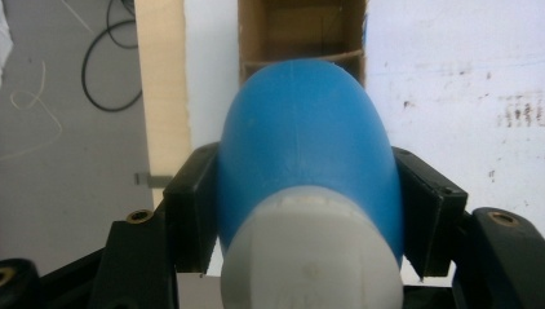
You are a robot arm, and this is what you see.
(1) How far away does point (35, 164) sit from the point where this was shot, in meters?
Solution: 1.200m
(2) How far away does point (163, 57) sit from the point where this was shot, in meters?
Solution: 0.422m
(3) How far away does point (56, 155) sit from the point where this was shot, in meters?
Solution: 1.179m
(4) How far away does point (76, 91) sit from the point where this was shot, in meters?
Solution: 1.127m
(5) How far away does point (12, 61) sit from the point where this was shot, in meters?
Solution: 1.152m
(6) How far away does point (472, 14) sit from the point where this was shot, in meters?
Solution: 0.344m
